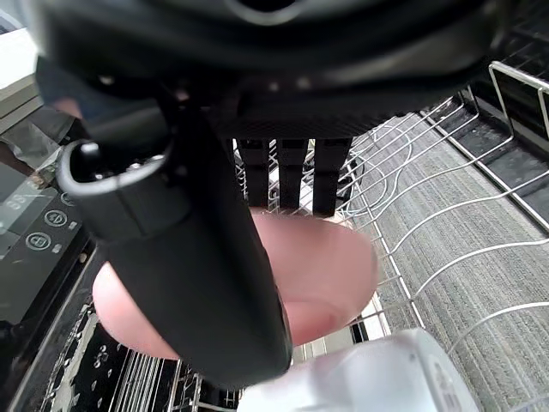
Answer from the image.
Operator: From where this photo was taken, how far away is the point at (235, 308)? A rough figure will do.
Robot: Roughly 6cm.
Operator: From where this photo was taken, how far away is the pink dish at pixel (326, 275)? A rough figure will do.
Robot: Roughly 11cm.
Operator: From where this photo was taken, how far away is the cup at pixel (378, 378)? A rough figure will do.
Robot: Roughly 13cm.
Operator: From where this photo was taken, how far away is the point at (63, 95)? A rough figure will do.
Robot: Roughly 4cm.
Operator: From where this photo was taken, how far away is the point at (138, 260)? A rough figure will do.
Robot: Roughly 5cm.
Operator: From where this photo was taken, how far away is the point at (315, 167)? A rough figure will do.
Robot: Roughly 12cm.
